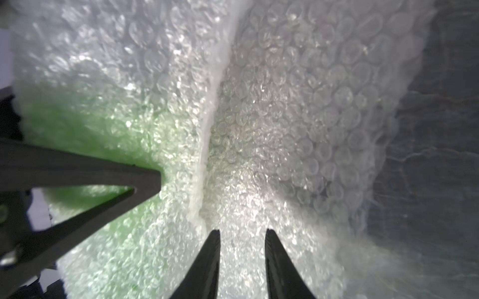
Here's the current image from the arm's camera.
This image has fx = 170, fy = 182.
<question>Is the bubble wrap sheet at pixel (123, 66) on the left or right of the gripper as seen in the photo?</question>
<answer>Left</answer>
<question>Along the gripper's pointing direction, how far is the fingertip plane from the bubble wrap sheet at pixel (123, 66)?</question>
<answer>Around 2.5 centimetres</answer>
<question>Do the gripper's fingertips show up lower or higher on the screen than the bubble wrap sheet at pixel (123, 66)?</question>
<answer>Lower</answer>
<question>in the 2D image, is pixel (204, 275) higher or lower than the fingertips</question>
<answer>Lower</answer>
